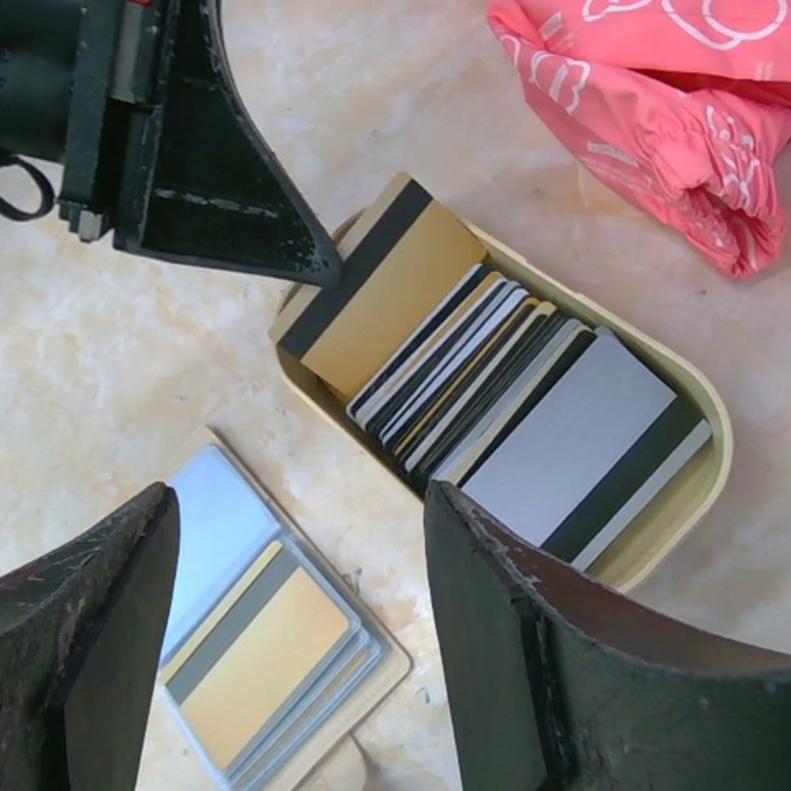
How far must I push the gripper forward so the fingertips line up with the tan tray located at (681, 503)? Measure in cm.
Approximately 5.3cm
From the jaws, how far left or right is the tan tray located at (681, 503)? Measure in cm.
13.2cm to the right
